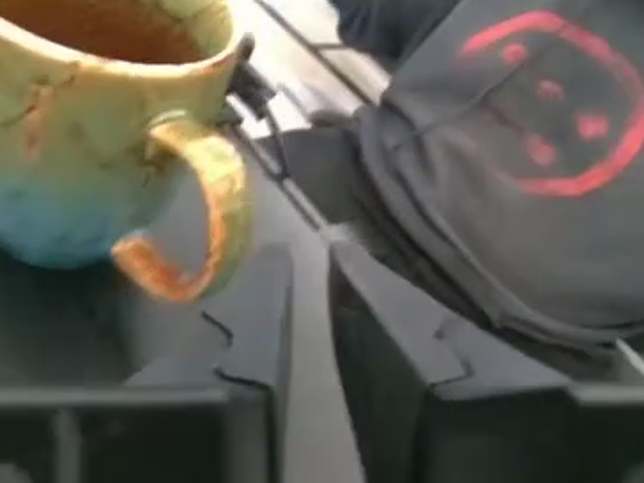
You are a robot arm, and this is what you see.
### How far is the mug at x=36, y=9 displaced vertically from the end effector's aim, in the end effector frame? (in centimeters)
Up by 3.9 cm

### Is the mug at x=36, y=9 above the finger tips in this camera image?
Yes

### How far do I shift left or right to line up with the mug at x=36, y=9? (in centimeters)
Left by 9.9 cm

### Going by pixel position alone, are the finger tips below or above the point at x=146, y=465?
Above

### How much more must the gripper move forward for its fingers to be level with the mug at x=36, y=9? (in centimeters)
13.6 cm

